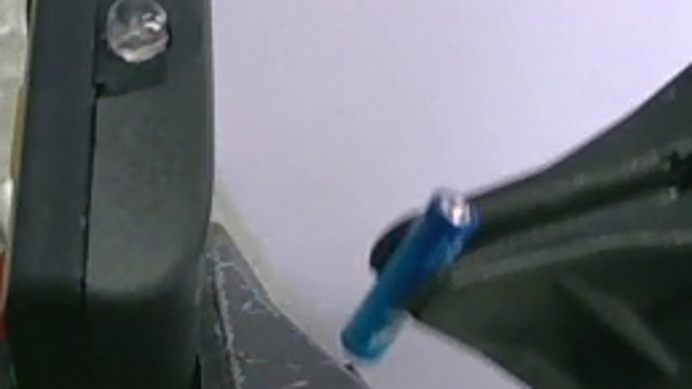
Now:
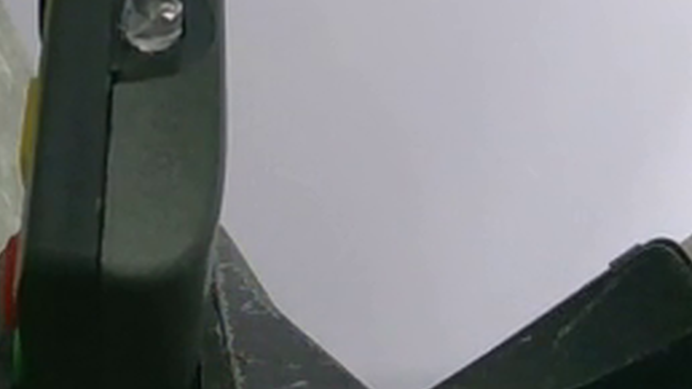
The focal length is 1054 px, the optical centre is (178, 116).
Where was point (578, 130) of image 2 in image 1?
out of view
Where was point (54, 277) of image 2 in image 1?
on the gripper
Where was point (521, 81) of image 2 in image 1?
out of view
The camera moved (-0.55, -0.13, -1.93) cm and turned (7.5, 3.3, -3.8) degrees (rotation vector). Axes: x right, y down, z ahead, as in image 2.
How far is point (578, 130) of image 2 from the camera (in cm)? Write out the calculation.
In image 1: out of view, so can't triangulate
Depth ~ 79.4 cm
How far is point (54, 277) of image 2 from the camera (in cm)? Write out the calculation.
In image 1: it moves with the camera, so can't triangulate
Depth ~ 7.1 cm
